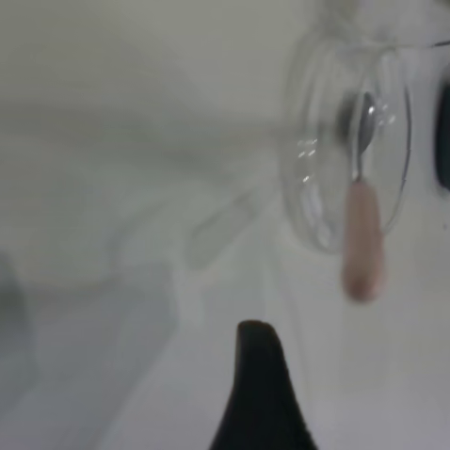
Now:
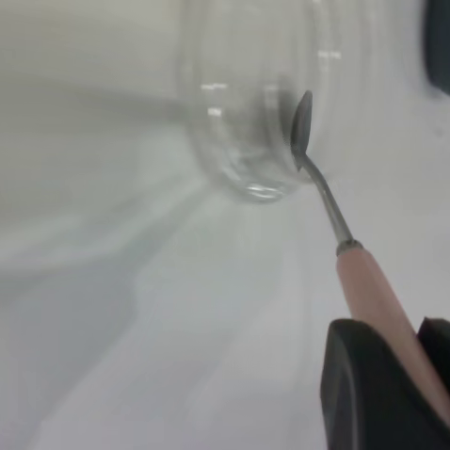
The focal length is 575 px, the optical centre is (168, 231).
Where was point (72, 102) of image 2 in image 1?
[226, 157]
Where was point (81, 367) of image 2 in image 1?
[209, 375]
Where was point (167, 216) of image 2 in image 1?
[270, 260]
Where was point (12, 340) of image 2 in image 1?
[173, 338]
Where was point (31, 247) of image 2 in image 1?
[191, 264]
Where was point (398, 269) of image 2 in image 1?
[417, 346]
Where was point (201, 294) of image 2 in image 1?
[287, 332]
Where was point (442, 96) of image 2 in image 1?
[449, 195]
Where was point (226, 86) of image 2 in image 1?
[315, 161]
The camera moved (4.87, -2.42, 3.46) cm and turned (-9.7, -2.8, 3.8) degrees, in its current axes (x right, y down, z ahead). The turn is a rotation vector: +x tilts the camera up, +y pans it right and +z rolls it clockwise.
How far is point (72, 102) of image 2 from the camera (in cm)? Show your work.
In image 1: (226, 157)
Lens distortion: small
Corrected for the turn = (226, 157) rotated by (9.7, 2.8, -3.8) degrees = (249, 49)
Parallax in x = 249 − 72 = 177 px
Pixels from centre = 249 − 168 = 81 px
Depth = (focal length × move right − pixels from centre × move ahead) / parallax = (575 × 4.87 − 81 × 3.46) / 177 = (2800.25 − 280.26) / 177 = 2519.99 / 177 = 14.2 cm
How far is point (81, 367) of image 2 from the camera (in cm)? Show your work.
In image 1: (209, 375)
Lens distortion: small
Corrected for the turn = (209, 375) rotated by (9.7, 2.8, -3.8) degrees = (242, 271)
Parallax in x = 242 − 81 = 161 px
Pixels from centre = 242 − 168 = 74 px
Depth = (focal length × move right − pixels from centre × move ahead) / parallax = (575 × 4.87 − 74 × 3.46) / 161 = (2800.25 − 256.04) / 161 = 2544.21 / 161 = 15.8 cm
